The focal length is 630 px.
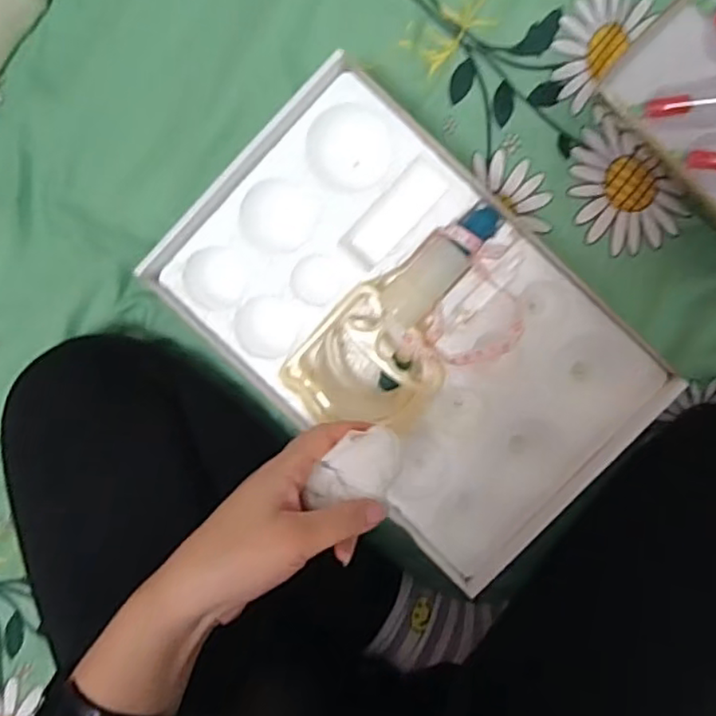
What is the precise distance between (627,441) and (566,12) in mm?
334

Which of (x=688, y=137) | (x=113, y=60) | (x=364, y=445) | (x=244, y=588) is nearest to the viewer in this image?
(x=244, y=588)

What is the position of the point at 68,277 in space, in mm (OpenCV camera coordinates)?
(-232, -68, 533)

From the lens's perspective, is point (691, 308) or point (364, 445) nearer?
point (364, 445)

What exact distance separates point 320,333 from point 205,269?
100mm

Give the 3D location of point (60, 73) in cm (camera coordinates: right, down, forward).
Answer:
(-24.1, -23.6, 52.6)

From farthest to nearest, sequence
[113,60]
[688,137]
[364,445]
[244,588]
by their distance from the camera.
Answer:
[113,60], [688,137], [364,445], [244,588]

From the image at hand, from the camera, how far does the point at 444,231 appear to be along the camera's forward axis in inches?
17.19

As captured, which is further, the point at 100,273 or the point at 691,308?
the point at 100,273

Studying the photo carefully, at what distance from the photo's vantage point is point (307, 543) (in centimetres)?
34.5

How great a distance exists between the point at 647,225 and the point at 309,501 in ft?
1.114

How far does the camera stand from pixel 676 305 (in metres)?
0.480

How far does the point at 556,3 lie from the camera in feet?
1.526

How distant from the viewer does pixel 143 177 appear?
52.2cm

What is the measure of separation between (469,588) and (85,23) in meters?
0.544

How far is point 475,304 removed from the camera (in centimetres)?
48.4

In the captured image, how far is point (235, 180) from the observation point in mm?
467

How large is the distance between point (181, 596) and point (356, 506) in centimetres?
9.9

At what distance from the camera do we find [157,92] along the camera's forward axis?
516mm

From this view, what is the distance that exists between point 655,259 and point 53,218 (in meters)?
0.491

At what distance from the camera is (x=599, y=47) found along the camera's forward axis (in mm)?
465

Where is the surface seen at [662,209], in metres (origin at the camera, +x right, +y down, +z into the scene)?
(0.248, -0.122, 0.480)

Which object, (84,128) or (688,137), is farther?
(84,128)
